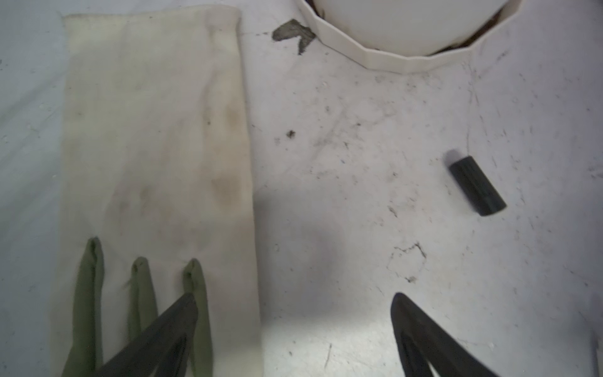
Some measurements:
distance from camera to pixel column 444, row 288:
0.130 meters
distance from camera to pixel column 54, row 188:
0.150 meters
distance from camera to pixel column 342, row 295:
0.132 meters
distance from camera to pixel column 163, row 49:
0.153 meters
distance from camera to pixel column 477, row 157:
0.141 meters
